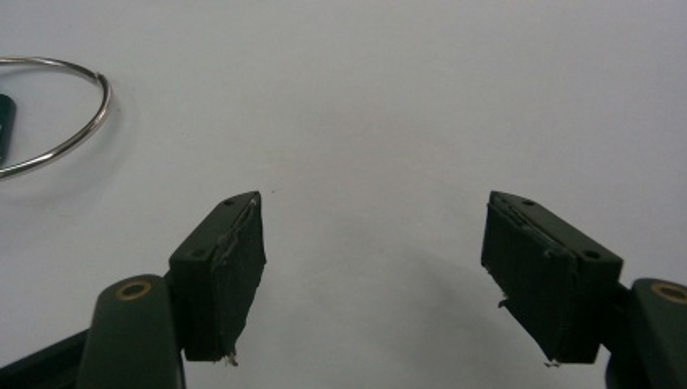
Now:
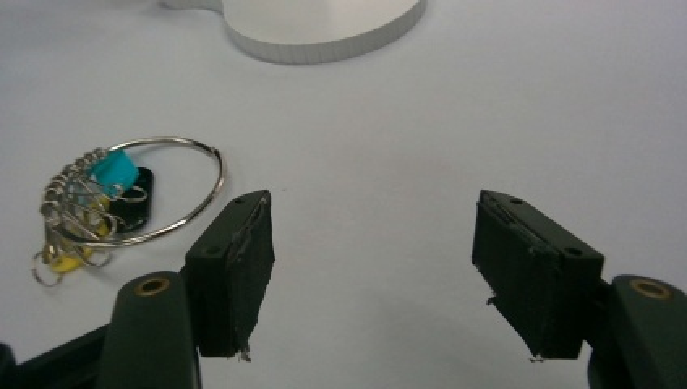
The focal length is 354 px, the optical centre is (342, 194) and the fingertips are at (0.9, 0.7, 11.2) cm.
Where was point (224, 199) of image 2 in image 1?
[109, 135]
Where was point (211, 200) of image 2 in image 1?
[88, 132]
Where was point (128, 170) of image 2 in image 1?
out of view
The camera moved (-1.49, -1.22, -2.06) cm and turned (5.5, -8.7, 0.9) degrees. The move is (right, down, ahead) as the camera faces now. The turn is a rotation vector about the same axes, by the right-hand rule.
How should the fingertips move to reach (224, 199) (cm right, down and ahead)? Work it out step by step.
Match in image 1: (109, 135)
Lens distortion: small
Without the rotation = (109, 135) rotated by (-5.5, 8.7, -0.9) degrees = (181, 176)
Disparity in x = 181 − 224 = -43 px
Pixels from centre = 181 − 342 = -161 px
Depth = (focal length × move right − pixels from centre × move ahead) ÷ disparity = (354 × (-1.49) − (-161) × (-2.06)) ÷ (-43) = (-527.46 − 331.66) ÷ (-43) = -859.12 ÷ (-43) = 20.0 cm
Right of the camera = (x − centre x) × depth ÷ focal length = (224 − 342) × 20.0 ÷ 354 = -6.7 cm
Down from the camera = (y − centre y) × depth ÷ focal length = (199 − 194) × 20.0 ÷ 354 = 0.3 cm
Offset = (right, down, depth) − fingertips = (-6.7, 0.3, 20.0) − (0.9, 0.7, 11.2) = (-7.6, -0.4, 8.8) cm
Between the fingers? no
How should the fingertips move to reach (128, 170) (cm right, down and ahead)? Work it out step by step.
Match in image 1: out of view, so can't triangulate
Depth ≈ 19.7 cm
Right of the camera = (x − centre x) × depth ÷ focal length = (128 − 342) × 19.7 ÷ 354 = -11.9 cm
Down from the camera = (y − centre y) × depth ÷ focal length = (170 − 194) × 19.7 ÷ 354 = -1.3 cm
Offset = (right, down, depth) − fingertips = (-11.9, -1.3, 19.7) − (0.9, 0.7, 11.2) = (-12.8, -2.0, 8.5) cm
Between the fingers? no
